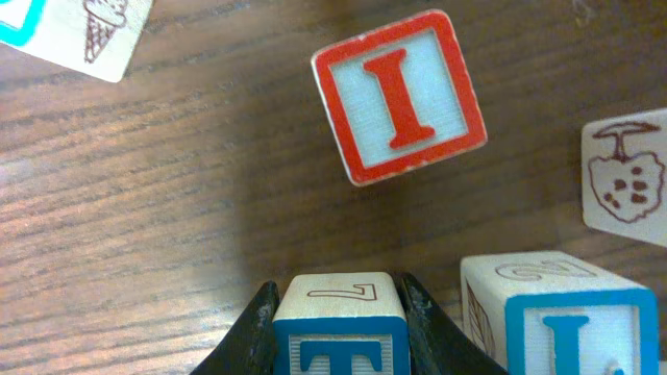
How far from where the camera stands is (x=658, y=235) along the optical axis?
0.07m

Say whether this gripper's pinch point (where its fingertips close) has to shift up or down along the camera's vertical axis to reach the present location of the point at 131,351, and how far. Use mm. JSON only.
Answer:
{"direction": "down", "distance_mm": 19}

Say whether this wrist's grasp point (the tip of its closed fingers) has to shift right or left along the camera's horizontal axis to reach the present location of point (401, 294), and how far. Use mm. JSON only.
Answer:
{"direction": "right", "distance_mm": 21}

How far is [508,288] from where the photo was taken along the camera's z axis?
74mm

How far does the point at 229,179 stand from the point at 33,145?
2.57 inches

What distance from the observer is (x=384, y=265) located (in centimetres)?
10.2

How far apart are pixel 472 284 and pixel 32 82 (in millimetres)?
145

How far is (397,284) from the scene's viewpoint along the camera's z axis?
10.1 cm

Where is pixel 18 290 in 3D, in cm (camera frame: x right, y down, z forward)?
(-10.3, 3.4, 11.0)

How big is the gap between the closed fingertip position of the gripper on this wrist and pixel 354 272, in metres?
0.01

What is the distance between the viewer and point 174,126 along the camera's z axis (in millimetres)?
104

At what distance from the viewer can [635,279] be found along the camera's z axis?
9.7 centimetres

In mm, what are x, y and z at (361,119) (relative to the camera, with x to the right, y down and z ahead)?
(6, -14, 70)

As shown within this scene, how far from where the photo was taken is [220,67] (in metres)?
0.10

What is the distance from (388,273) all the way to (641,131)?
70mm

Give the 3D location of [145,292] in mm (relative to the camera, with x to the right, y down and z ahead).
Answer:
(-59, 34, 107)

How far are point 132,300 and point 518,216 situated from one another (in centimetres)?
12.2

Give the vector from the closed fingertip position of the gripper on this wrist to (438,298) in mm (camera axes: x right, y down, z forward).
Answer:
(33, -1, 6)

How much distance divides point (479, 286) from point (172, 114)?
0.10 m

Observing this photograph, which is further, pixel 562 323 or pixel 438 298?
pixel 438 298

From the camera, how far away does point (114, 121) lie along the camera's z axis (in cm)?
10.5

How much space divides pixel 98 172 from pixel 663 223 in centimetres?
14.9

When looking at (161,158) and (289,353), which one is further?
(161,158)

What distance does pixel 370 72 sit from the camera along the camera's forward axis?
0.07m
